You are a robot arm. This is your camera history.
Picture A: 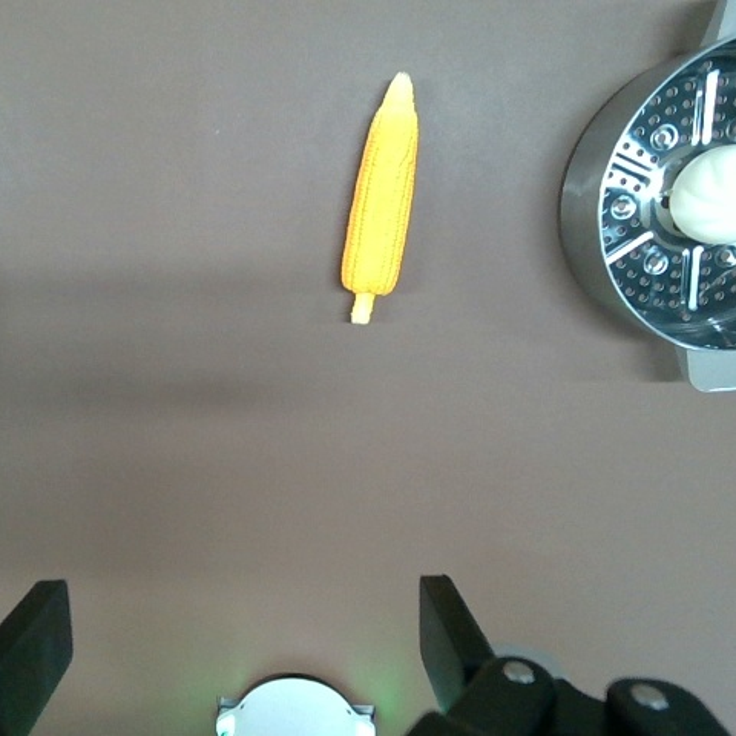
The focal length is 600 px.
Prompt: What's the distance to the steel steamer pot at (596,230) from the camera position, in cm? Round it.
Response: 44

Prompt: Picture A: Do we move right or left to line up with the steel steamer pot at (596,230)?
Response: right

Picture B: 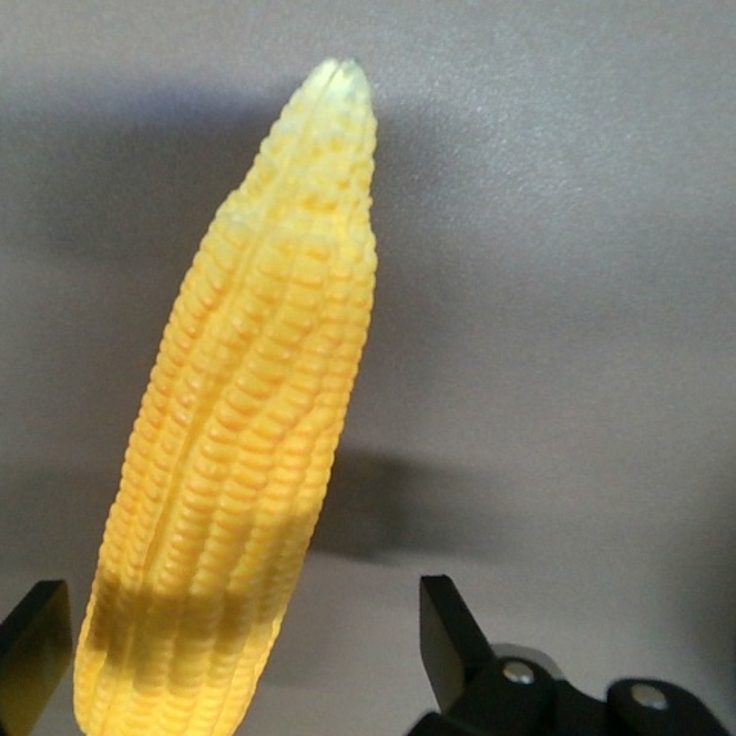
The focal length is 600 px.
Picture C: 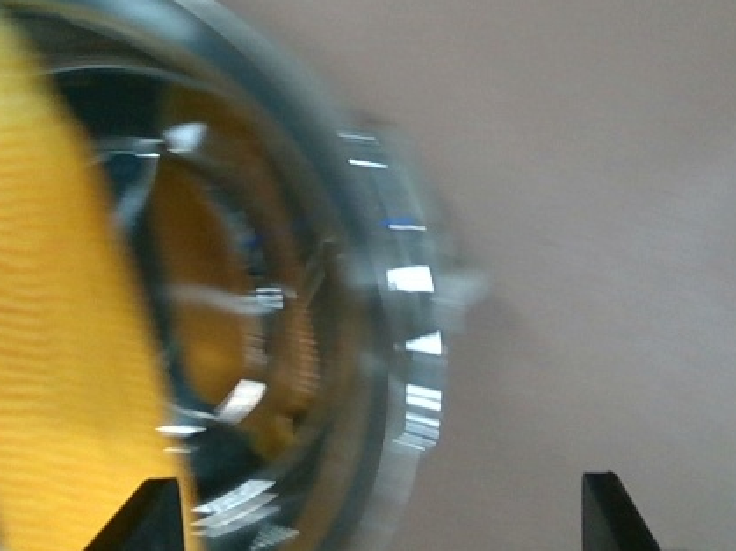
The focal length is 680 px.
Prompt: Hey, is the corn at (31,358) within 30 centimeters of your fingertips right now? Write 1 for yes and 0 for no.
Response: 1

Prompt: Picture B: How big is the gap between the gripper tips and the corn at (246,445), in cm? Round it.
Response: 7

